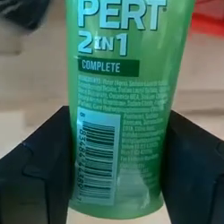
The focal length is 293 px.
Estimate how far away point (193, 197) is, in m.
0.08
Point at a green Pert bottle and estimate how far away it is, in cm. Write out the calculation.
Location: (128, 65)
Opposite edges: (67, 65), (179, 65)
Size in the image = 179 - 67 = 112 px
Actual size ≈ 3.0 cm
Distance from the camera = focal length × actual size / size in the image = 293 × 3.0 / 112 = 7.8 cm
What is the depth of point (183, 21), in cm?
7.5
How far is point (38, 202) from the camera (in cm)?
5.3
